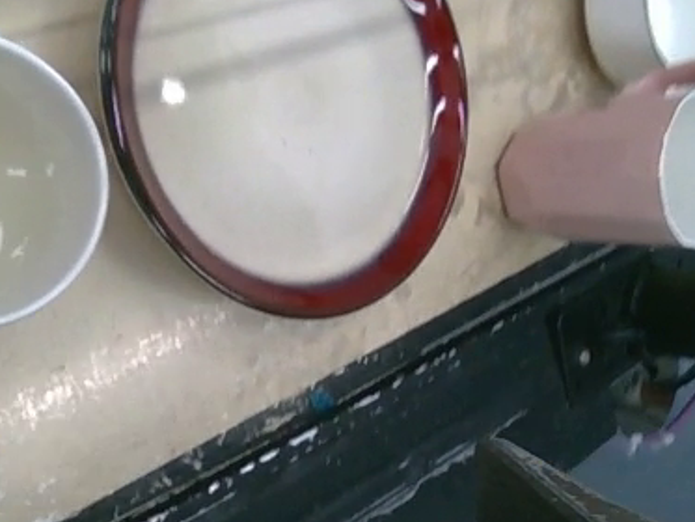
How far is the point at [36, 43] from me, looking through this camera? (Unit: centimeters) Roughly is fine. 32 cm
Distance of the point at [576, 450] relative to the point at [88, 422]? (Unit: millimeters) 355 mm
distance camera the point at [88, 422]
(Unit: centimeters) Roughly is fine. 34 cm
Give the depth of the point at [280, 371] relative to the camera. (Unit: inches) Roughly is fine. 16 in
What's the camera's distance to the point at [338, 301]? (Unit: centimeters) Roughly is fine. 38 cm
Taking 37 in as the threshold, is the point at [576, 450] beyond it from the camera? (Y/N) N
